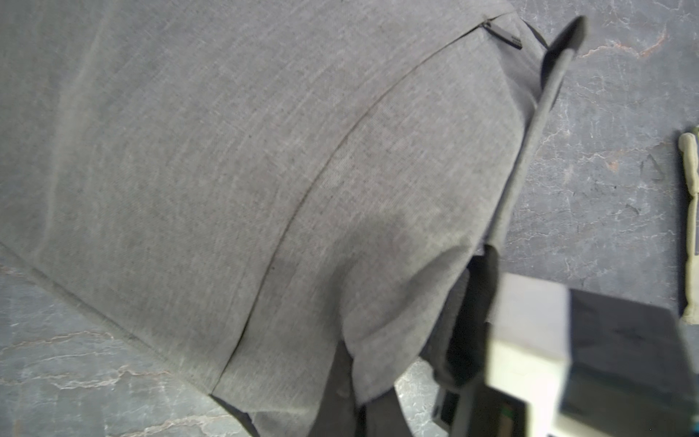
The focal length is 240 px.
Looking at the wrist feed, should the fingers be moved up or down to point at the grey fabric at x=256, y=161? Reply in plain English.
For the jaws to point directly at the grey fabric at x=256, y=161, the camera frame direction is up.

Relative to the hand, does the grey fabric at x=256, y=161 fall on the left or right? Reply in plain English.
The lateral correction needed for the grey fabric at x=256, y=161 is to the left.

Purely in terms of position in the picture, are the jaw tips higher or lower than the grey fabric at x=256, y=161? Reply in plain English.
In the picture, the jaw tips appear lower than the grey fabric at x=256, y=161.

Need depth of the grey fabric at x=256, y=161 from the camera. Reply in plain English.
The camera is separated from the grey fabric at x=256, y=161 by 10.1 cm.

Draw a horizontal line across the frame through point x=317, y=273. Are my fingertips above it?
No.

